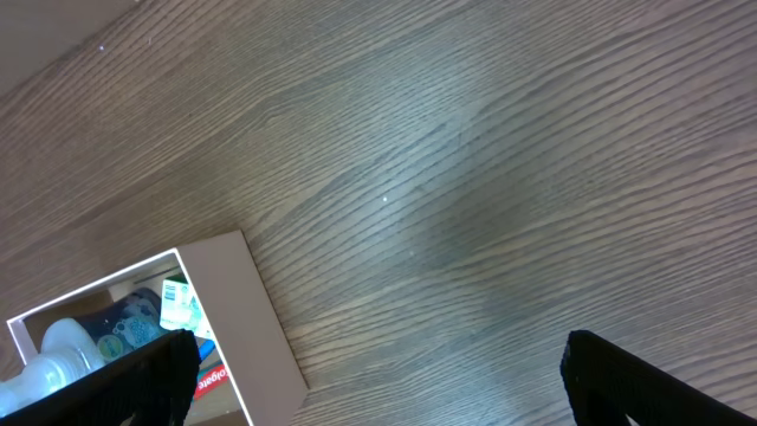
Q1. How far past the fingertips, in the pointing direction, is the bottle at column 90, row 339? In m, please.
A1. 0.184 meters or so.

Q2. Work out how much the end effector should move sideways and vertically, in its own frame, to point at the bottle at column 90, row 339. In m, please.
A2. You'd move 0.252 meters left and 0.170 meters down.

